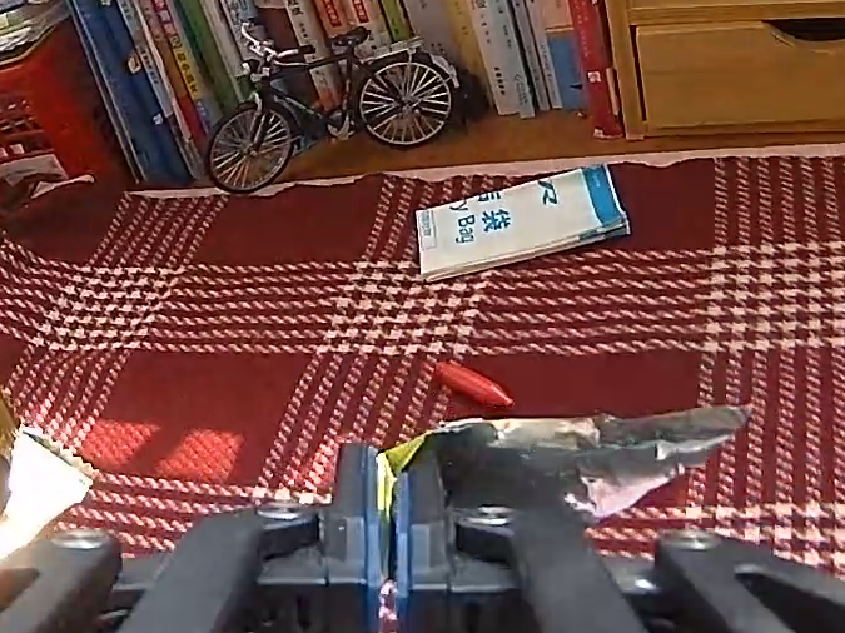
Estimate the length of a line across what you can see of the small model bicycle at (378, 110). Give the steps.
Real span ~ 14.9 cm
Edge pixels: (235, 109), (456, 112)
Apparent span = sqrt((456 - 235)**2 + (112 - 109)**2) = 221 px
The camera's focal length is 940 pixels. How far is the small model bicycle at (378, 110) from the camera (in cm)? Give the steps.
Depth = focal length * real span / apparent span = 940 * 14.9 / 221 = 63.4 cm
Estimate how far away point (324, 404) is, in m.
0.476
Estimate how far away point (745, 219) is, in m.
0.489
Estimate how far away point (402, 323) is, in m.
0.504
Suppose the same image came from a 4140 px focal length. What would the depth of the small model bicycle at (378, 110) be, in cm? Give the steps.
Depth = focal length * real span / apparent span = 4140 * 14.9 / 221 = 279.1 cm
